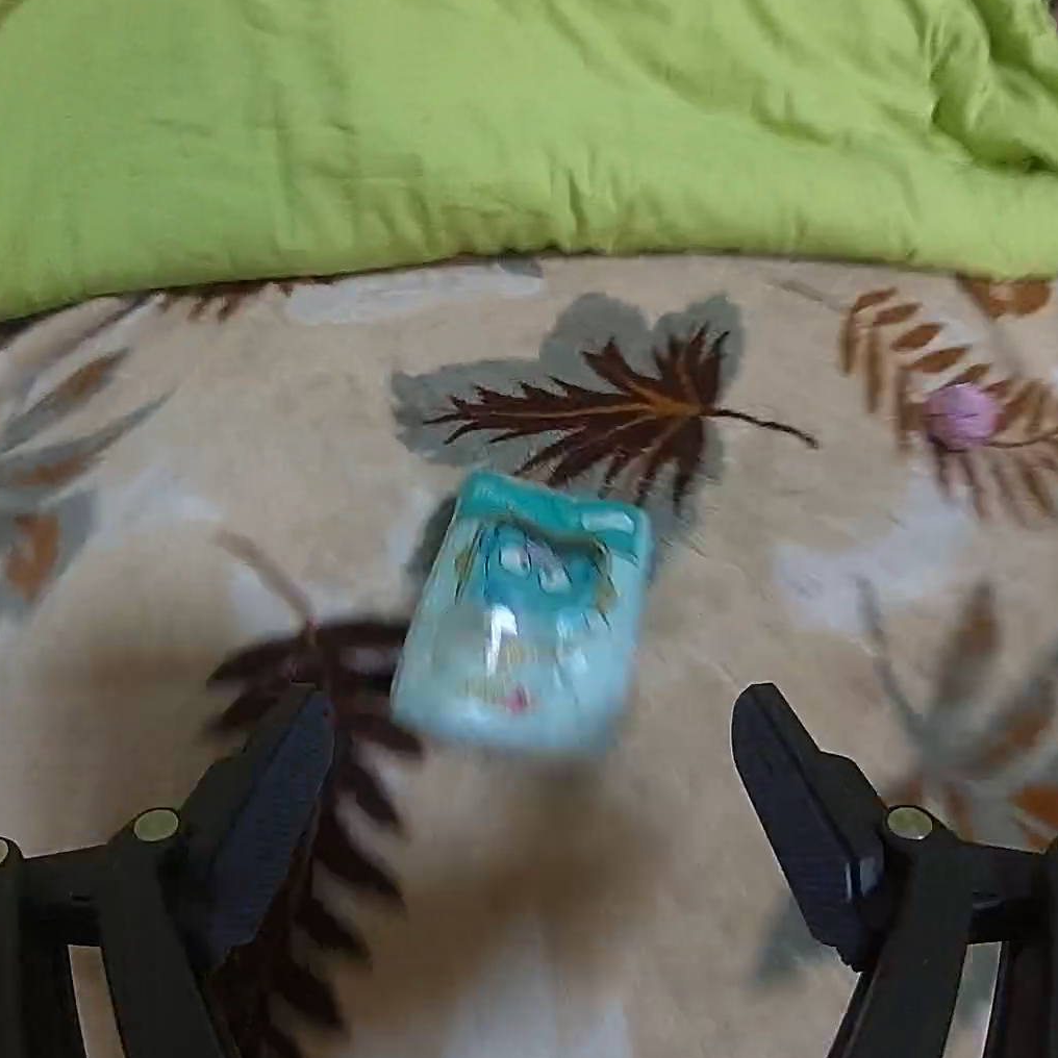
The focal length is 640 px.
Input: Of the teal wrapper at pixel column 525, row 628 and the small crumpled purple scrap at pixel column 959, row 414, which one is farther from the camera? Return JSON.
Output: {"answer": "small crumpled purple scrap"}
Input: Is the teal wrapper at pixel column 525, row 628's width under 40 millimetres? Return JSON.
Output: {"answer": false}
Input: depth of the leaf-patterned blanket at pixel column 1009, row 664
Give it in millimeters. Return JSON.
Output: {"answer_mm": 171}
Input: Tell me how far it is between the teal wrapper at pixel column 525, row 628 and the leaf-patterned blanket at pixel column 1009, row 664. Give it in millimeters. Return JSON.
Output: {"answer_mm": 168}
